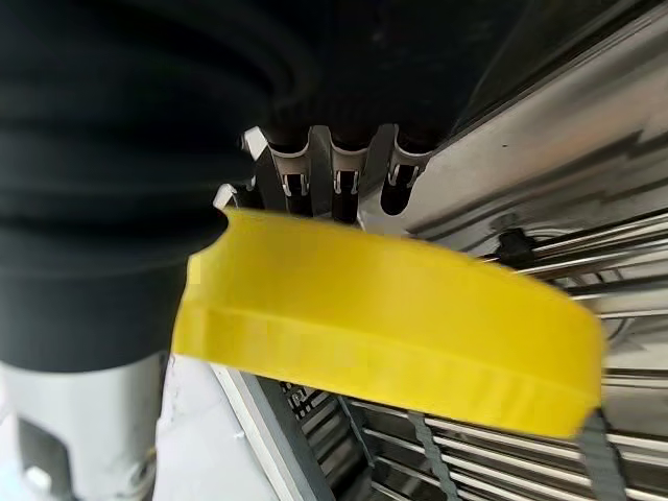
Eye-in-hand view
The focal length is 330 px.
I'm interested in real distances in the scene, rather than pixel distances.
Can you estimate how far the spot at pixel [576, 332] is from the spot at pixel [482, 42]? 0.100 metres.
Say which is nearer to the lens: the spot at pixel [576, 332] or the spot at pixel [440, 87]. The spot at pixel [440, 87].
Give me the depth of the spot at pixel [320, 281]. 0.101 metres.
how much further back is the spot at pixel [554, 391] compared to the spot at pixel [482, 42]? 0.043 metres.
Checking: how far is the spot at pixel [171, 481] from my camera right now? 0.352 metres.
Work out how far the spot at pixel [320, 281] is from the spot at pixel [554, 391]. 0.086 metres.
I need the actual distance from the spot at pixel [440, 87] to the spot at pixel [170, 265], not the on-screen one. 0.073 metres.
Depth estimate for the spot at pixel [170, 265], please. 0.060 metres.
